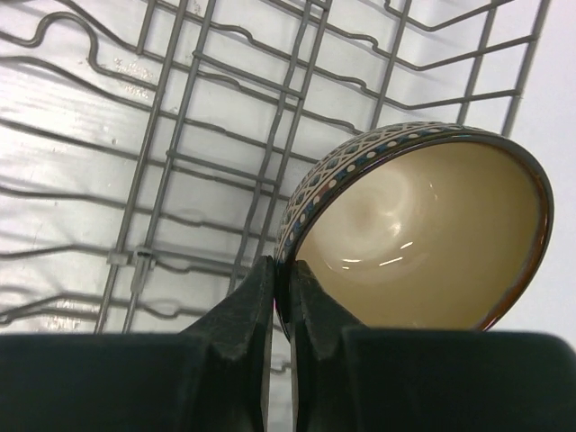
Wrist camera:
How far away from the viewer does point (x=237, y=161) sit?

24.7 centimetres.

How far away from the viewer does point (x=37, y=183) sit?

20.8 centimetres.

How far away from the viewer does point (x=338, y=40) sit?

25.9 centimetres.

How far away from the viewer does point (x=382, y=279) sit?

18.7 centimetres.

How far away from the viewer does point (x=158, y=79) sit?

22.3 centimetres.

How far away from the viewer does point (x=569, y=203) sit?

37.5 centimetres.

